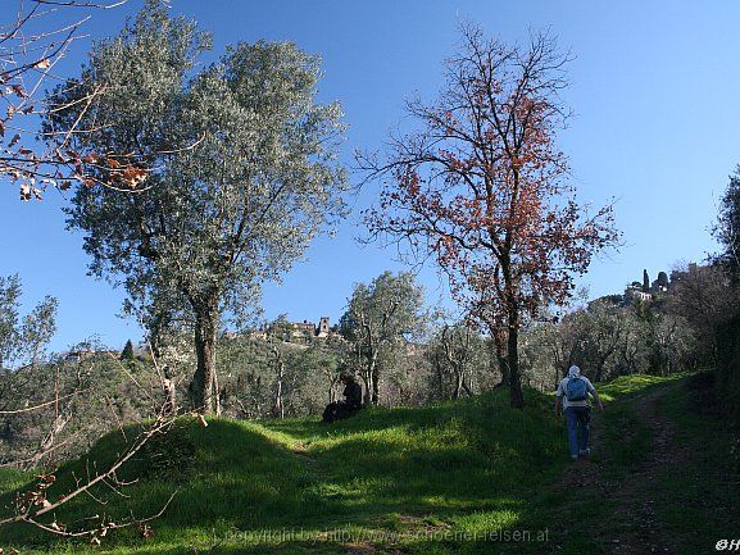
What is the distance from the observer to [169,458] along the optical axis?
45.3 feet

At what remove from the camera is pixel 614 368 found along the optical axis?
7855 centimetres

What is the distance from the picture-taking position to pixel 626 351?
75232mm

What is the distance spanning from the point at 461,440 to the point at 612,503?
18.0ft

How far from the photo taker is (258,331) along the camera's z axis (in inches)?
1136

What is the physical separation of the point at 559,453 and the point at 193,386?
1555cm

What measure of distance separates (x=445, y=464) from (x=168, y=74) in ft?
67.3

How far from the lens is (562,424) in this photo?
1823cm

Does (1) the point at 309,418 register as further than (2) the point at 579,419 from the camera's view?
Yes

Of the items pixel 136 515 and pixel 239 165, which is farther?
pixel 239 165

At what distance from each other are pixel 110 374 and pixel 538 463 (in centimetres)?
4763

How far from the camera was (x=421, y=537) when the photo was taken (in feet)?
30.9

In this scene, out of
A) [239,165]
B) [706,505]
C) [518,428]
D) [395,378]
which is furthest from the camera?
[395,378]

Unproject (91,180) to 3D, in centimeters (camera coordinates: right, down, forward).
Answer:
(-158, -55, 327)

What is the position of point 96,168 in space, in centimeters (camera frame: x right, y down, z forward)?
(-174, -70, 367)

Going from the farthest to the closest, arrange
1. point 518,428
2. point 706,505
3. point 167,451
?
1. point 518,428
2. point 167,451
3. point 706,505

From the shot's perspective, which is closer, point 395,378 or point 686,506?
point 686,506

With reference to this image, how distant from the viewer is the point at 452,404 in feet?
68.8

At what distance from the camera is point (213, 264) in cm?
2355

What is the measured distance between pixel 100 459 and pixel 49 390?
32345 millimetres

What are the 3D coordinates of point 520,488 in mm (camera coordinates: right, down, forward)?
(3409, 4806, 12775)

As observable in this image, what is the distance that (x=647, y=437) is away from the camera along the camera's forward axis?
16.5 m

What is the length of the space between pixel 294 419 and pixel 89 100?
25006mm
